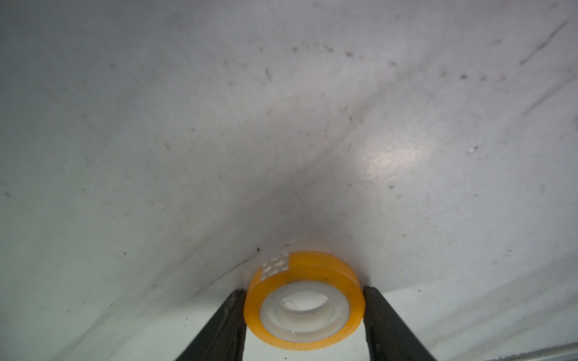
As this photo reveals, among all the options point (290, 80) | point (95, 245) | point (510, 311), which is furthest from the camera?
point (510, 311)

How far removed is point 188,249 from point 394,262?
0.09 metres

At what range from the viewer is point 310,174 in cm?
6.8

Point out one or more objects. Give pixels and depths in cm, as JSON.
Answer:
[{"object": "plastic core", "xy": [299, 308], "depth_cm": 9.2}]

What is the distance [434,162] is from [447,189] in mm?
13

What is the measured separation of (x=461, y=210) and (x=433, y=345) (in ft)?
0.30

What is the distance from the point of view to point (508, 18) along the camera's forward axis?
5.1cm

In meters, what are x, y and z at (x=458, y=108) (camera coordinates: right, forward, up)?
(0.048, 0.060, 0.020)

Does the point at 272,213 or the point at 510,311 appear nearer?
the point at 272,213

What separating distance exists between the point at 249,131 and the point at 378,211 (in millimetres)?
53

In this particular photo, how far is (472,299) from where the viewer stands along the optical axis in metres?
0.10

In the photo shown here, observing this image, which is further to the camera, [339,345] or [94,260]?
[339,345]

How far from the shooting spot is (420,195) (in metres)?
0.07

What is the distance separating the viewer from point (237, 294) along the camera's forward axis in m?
0.09

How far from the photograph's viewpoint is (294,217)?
0.07 m

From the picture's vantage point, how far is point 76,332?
3.90 inches

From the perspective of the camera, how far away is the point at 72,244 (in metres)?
0.08

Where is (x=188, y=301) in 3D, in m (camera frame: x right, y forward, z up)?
(-0.050, 0.093, -0.052)
